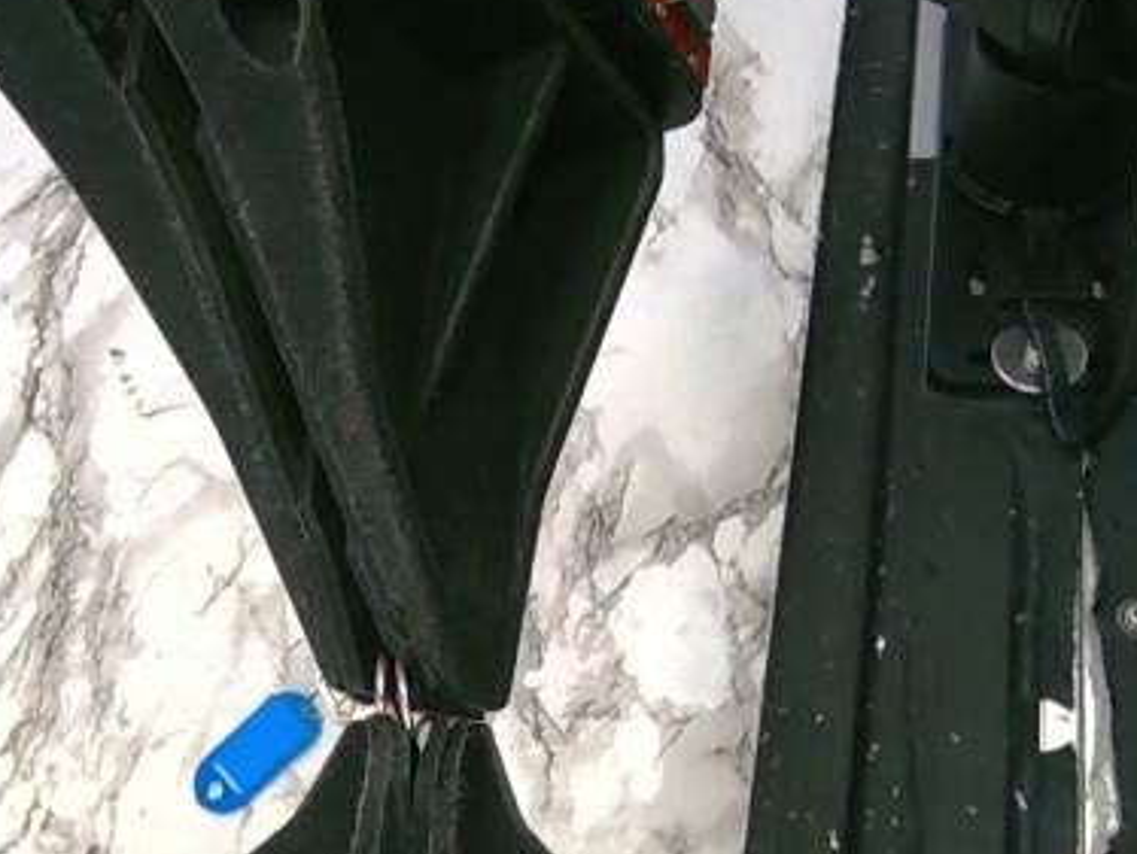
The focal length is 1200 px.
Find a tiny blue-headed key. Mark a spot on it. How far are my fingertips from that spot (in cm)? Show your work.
Where the fingertips would meet: at (424, 752), depth ≈ 14.9 cm
Tiny blue-headed key: at (281, 724), depth ≈ 39.5 cm
Forward = object depth - fingertip depth = 39.5 - 14.9 = 24.6 cm
Right of the fingertips ≈ -5.8 cm
Down from the fingertips ≈ 2.2 cm
Total distance = sqrt(forward^2 + right^2 + down^2) = sqrt(24.6^2 + (-5.8)^2 + 2.2^2) = 25.4 cm
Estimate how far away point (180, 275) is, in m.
0.13
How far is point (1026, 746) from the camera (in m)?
0.35
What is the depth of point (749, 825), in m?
0.36
